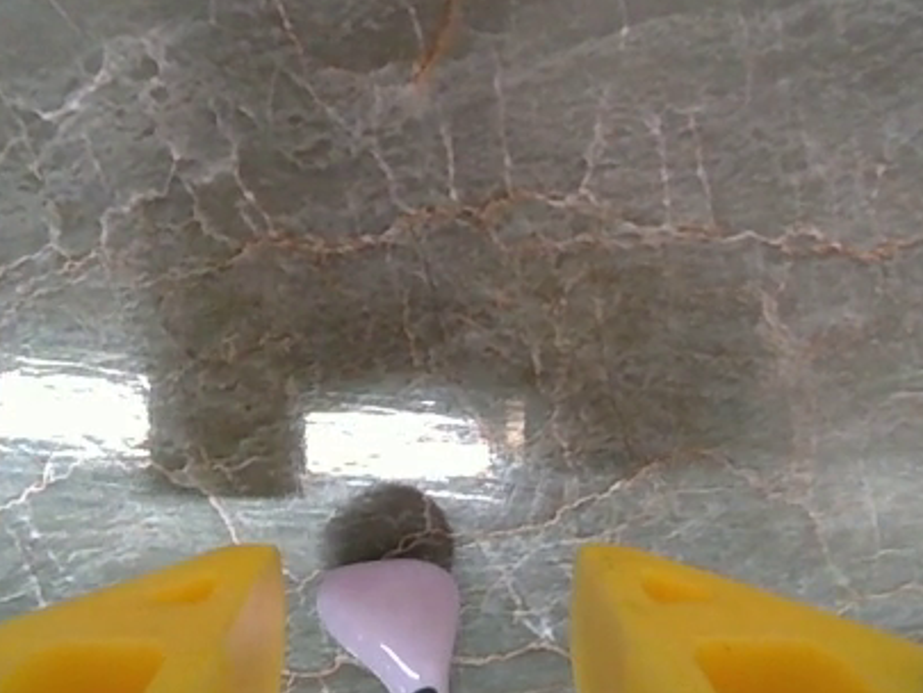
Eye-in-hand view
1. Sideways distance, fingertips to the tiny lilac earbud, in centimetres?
0.5 centimetres to the left
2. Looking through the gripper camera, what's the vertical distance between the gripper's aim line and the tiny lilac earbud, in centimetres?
0.9 centimetres down
